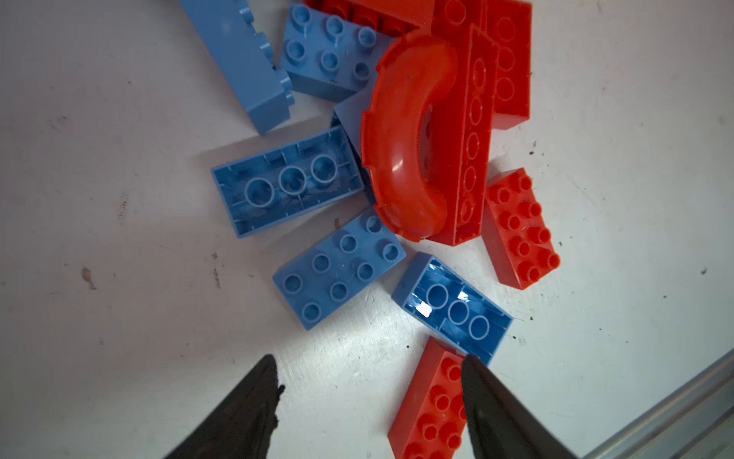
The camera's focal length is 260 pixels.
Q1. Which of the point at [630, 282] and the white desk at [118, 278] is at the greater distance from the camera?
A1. the point at [630, 282]

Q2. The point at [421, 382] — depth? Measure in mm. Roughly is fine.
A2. 150 mm

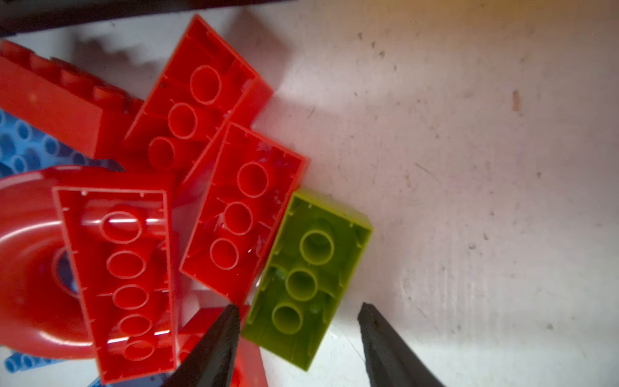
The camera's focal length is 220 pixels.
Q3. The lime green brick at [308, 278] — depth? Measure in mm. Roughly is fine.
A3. 96 mm

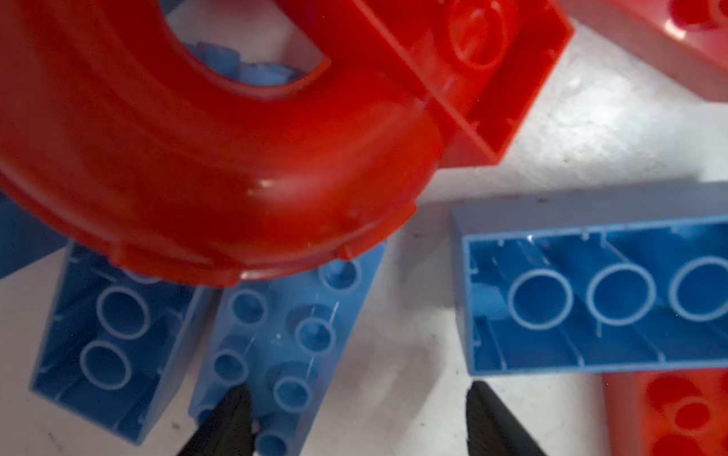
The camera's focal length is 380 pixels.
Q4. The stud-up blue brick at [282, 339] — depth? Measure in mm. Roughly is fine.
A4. 95 mm

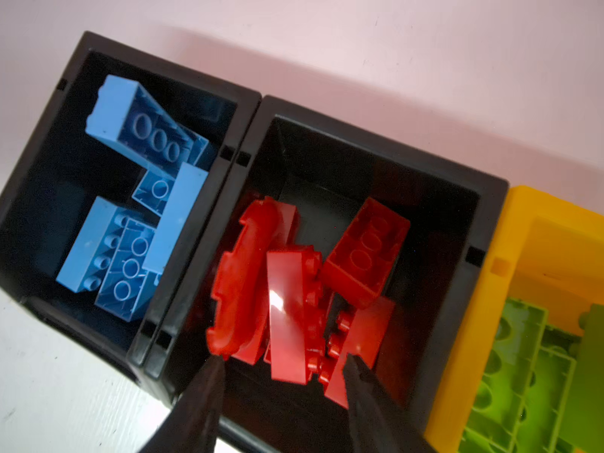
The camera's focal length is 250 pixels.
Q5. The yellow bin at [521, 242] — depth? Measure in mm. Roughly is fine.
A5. 114 mm

